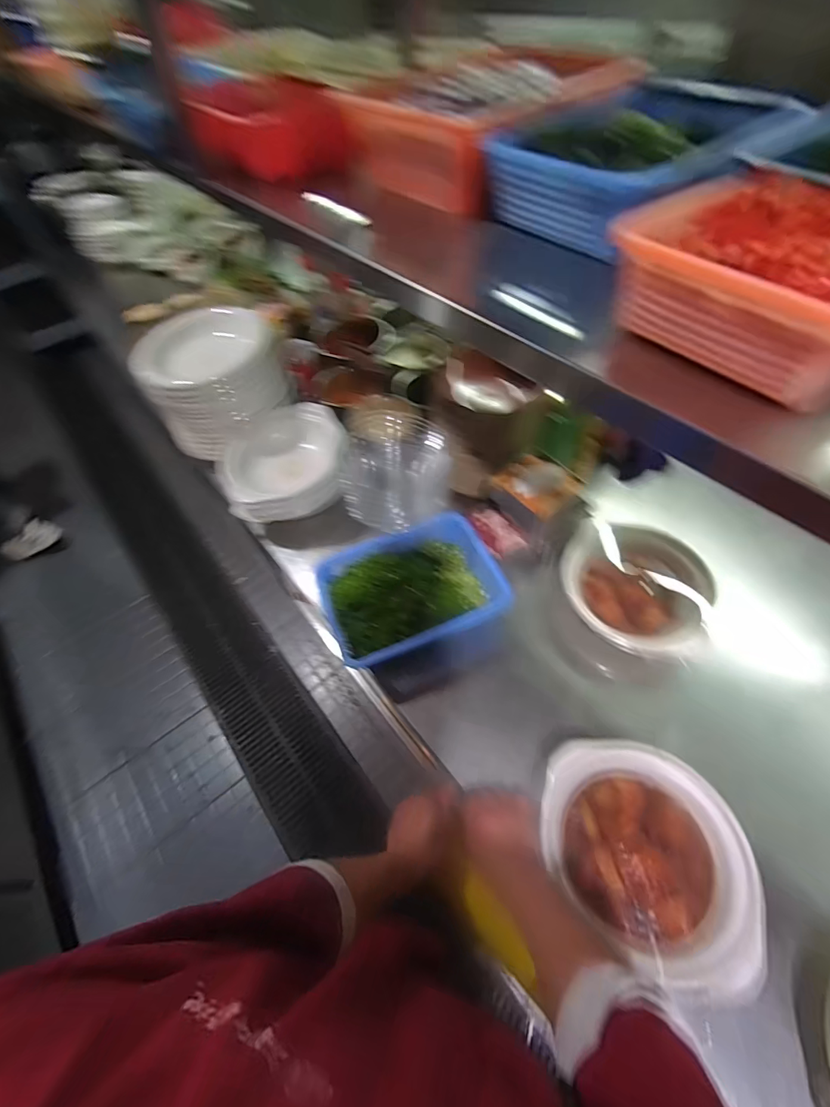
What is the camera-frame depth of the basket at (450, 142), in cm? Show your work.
Edges: (353, 144), (643, 74)
Physical size across the line of sight: about 39.9 cm
Apparent size = sqrt((643 - 353)^2 + (144 - 74)^2) = 298 px
Focal length: about 440 px
Depth = focal length * physical size / apparent size = 440 * 39.9 / 298 = 58.9 cm
